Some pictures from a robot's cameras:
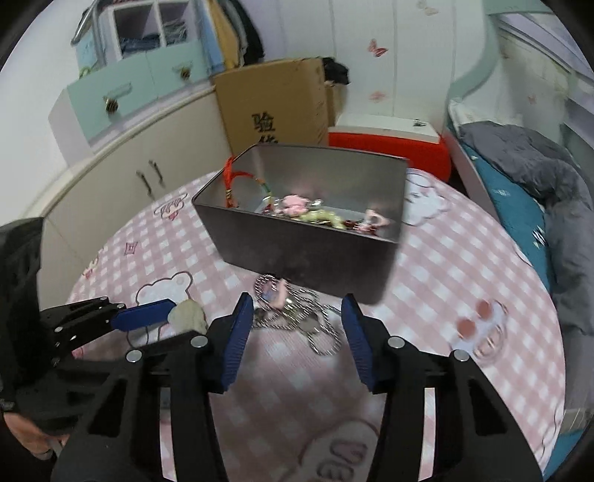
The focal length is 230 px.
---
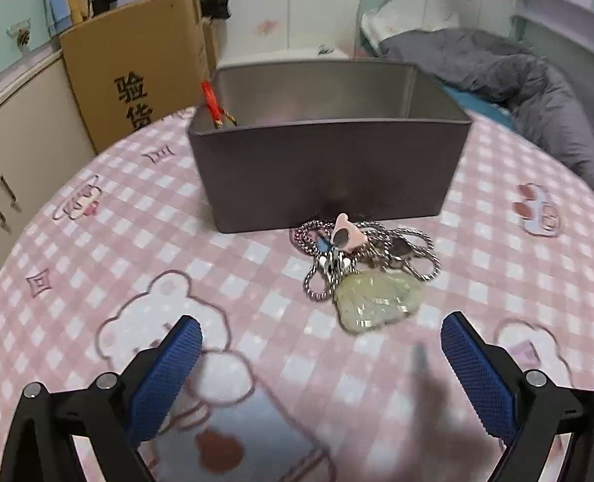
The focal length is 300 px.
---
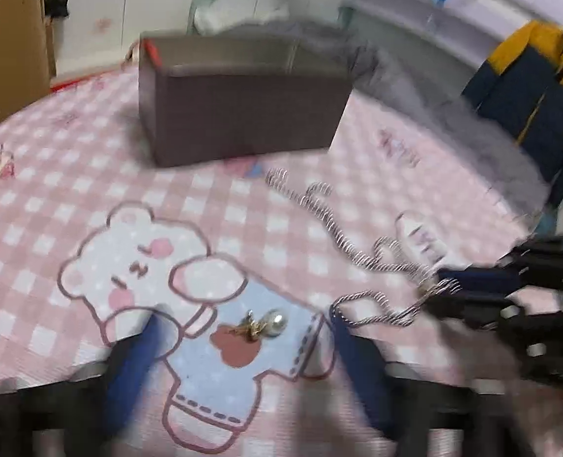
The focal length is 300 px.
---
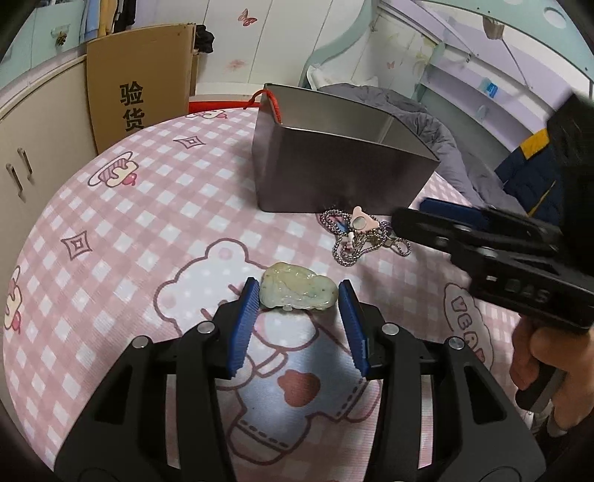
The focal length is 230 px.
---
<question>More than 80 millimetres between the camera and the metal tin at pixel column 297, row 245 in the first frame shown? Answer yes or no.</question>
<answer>Yes</answer>
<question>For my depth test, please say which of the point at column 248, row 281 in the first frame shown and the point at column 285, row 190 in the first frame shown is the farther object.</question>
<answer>The point at column 285, row 190 in the first frame shown is deeper.</answer>
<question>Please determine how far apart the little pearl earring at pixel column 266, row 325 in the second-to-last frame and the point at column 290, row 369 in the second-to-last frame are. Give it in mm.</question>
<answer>About 22 millimetres, straight-line.</answer>
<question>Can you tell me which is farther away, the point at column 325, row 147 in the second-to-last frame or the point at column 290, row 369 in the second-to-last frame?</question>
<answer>I think the point at column 325, row 147 in the second-to-last frame.</answer>
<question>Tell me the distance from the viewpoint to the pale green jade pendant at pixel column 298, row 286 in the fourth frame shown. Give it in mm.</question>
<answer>I'd say 126 millimetres.</answer>
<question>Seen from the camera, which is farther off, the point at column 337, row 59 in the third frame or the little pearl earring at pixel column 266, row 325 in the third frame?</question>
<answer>I think the point at column 337, row 59 in the third frame.</answer>
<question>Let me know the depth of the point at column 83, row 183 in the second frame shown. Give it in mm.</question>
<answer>Looks like 219 millimetres.</answer>
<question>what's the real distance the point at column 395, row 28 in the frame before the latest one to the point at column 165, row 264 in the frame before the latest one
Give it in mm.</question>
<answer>It comes to 2168 millimetres.</answer>
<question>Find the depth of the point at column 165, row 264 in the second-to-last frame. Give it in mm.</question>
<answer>137 millimetres.</answer>
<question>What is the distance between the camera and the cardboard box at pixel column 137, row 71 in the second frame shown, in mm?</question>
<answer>The cardboard box at pixel column 137, row 71 in the second frame shown sits about 746 millimetres away.</answer>
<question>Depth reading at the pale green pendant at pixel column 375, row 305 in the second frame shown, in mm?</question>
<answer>Approximately 140 millimetres.</answer>
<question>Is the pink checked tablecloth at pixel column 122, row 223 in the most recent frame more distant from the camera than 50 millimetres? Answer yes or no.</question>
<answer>Yes</answer>
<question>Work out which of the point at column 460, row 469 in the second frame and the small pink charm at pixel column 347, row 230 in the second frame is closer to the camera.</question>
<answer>It's the point at column 460, row 469 in the second frame.</answer>
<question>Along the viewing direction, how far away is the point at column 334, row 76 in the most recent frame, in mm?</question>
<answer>About 1452 millimetres.</answer>
